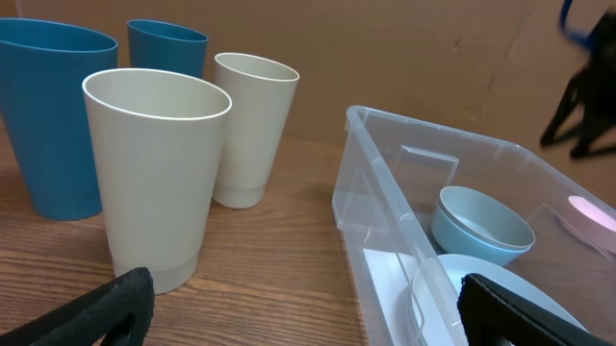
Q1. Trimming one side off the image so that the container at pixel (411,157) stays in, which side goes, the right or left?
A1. left

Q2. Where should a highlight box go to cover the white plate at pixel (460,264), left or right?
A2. right

